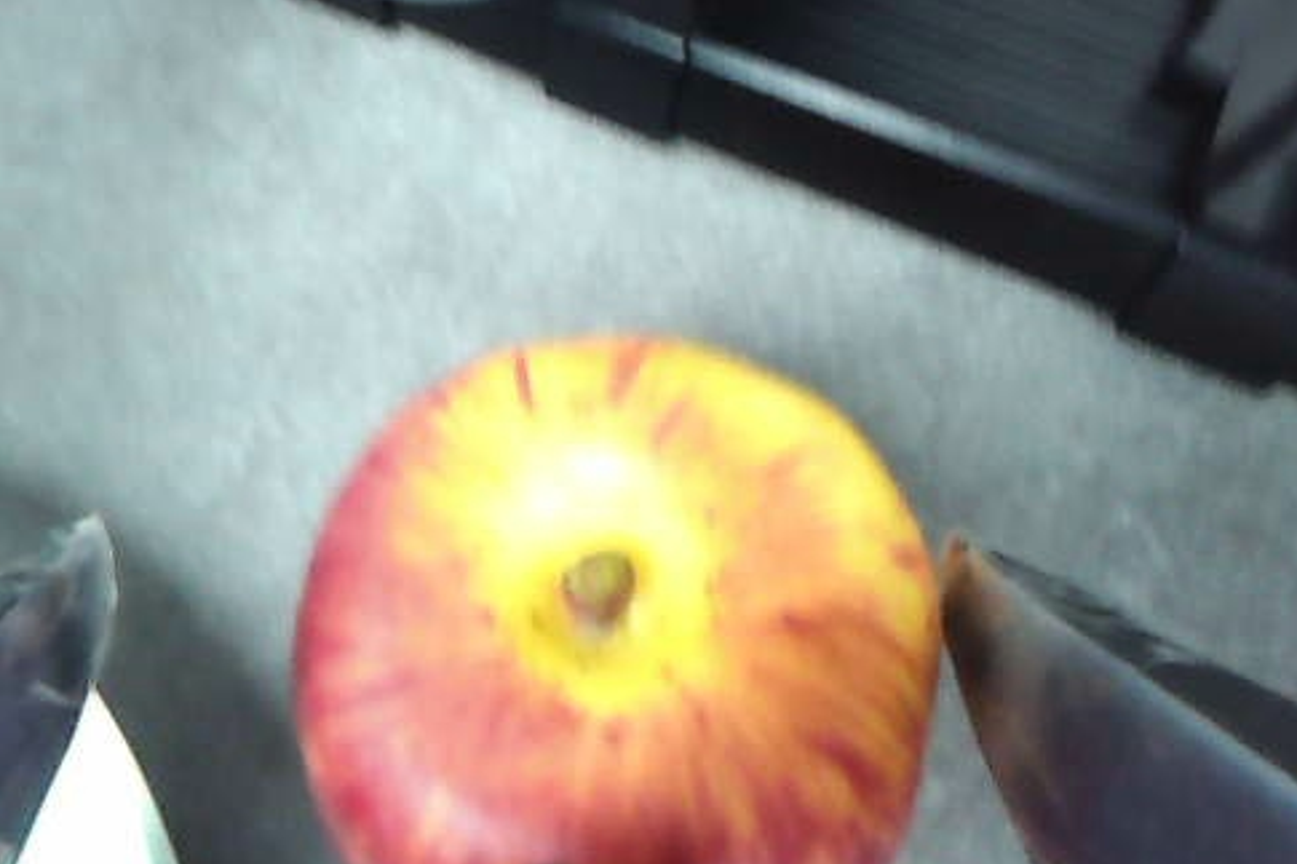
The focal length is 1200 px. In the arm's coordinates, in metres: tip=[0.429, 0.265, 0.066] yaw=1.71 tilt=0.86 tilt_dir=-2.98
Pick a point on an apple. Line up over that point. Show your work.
Apple: at (619, 643)
Spot straight below the gripper: (531, 566)
Error right in the picture ~ 0.009 m
Error up in the picture ~ -0.012 m
Picture right, in the arm's axes = (cos(yaw), sin(yaw)) = (cos(1.71), sin(1.71)) = (-0.139, 0.990)
Picture up, in the arm's axes = (-sin(yaw), cos(yaw)) = (-0.990, -0.139)
Move = error right * picture right + error up * picture up = 0.009 * (-0.139, 0.990) + (-0.012) * (-0.990, -0.139) = (0.011, 0.011) m
Target = tip + move = (0.429, 0.265) + (0.011, 0.011) = (0.440, 0.276) m
Length of the move = sqrt(0.011**2 + 0.011**2) = 0.016 m
Lined up already (within 0.02 m)? 0.016 < 0.02, so yes
